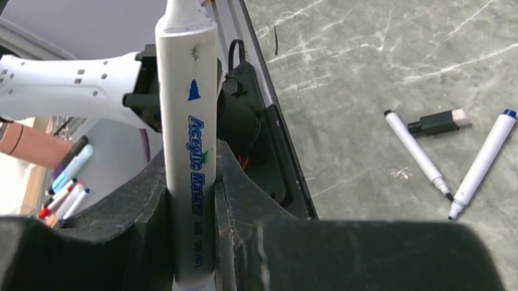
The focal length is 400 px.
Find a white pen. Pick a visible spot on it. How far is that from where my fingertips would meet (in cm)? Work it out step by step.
Where the fingertips would meet: at (196, 150), depth ≈ 14.9 cm
White pen: at (398, 125), depth ≈ 31.8 cm
Ahead = object depth − fingertip depth = 31.8 − 14.9 = 16.9 cm
Right of the fingertips ≈ 15.8 cm
Down from the fingertips ≈ 0.2 cm
Straight-line distance = √(ahead² + right² + down²) = √(16.9² + 15.8² + 0.2²) = 23.1 cm
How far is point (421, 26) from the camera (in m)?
0.35
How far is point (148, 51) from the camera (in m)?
0.37
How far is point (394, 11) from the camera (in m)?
0.38
